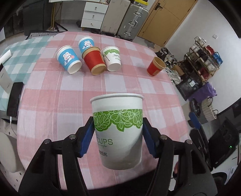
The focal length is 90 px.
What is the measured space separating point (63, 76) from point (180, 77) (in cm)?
176.3

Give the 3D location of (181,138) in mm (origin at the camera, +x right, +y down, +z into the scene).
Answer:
(302, 209, 328)

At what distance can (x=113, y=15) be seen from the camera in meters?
1.11

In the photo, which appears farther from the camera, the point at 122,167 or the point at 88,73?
the point at 88,73

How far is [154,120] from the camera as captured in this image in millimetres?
325

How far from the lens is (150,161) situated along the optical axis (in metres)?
0.24

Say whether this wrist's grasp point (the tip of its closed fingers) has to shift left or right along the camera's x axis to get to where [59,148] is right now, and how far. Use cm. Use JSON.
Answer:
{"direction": "left", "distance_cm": 5.4}

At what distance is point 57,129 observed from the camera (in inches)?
7.73

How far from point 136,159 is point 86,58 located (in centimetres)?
31.9

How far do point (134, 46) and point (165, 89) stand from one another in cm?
35.1

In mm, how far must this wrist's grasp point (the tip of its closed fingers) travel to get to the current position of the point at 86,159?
167

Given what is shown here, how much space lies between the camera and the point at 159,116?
0.34 m

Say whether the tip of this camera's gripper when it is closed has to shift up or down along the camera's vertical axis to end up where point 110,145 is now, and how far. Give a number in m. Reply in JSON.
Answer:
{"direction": "down", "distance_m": 0.018}

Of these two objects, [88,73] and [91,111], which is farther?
[88,73]

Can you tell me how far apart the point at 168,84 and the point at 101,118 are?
50.9cm

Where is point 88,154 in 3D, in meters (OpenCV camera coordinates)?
(-0.079, 0.154, 0.197)

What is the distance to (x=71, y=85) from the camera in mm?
274

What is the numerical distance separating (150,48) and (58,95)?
7.262 ft

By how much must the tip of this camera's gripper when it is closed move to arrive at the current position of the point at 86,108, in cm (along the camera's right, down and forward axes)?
(-9.1, 0.4, 12.9)

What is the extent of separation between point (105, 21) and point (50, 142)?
1.73 metres

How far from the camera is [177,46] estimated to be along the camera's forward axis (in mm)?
1924

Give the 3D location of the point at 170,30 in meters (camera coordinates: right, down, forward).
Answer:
(1.510, -1.825, 1.850)

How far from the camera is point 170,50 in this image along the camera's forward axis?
87.11 inches

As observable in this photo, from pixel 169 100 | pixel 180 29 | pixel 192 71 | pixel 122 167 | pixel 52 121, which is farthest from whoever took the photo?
pixel 180 29

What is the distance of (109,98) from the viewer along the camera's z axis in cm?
9.1

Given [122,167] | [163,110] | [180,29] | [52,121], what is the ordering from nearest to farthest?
[122,167] → [52,121] → [163,110] → [180,29]
